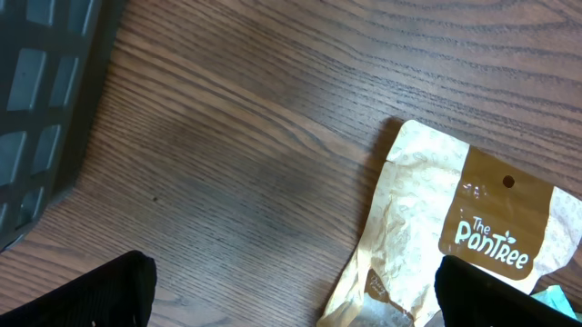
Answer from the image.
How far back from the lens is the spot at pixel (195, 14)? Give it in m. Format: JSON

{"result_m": 0.184}

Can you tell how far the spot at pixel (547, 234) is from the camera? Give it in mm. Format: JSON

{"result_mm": 185}

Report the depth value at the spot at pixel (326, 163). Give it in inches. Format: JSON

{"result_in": 7.9}

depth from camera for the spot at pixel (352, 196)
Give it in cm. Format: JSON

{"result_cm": 20.6}

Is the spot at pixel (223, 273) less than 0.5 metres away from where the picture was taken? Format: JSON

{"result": true}

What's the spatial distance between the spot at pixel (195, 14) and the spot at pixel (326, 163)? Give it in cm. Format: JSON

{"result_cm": 12.7}

